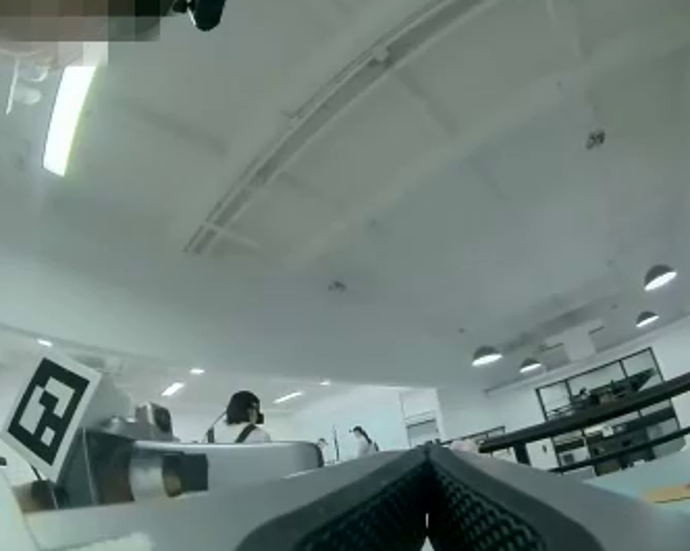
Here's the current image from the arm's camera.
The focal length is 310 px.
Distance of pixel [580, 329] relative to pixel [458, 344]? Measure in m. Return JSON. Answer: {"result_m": 2.97}
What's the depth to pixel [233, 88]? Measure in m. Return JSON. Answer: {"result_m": 2.33}
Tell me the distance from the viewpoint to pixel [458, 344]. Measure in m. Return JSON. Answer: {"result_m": 6.21}
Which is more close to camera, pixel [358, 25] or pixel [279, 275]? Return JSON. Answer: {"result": "pixel [358, 25]"}
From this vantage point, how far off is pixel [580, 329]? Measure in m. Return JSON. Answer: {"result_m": 5.76}
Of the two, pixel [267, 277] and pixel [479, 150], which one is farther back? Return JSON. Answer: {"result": "pixel [267, 277]"}
